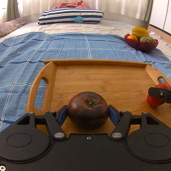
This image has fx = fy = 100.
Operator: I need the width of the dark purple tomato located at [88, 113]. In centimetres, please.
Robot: 5.5 cm.
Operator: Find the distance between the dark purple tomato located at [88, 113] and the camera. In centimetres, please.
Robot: 11.9 cm.
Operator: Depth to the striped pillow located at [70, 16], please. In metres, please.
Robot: 0.819 m.
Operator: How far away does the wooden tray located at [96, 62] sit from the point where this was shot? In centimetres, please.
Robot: 28.3 cm.
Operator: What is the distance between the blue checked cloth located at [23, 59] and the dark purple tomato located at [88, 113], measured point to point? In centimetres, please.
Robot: 31.0 cm.
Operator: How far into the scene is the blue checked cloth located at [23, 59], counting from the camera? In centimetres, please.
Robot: 28.6 cm.
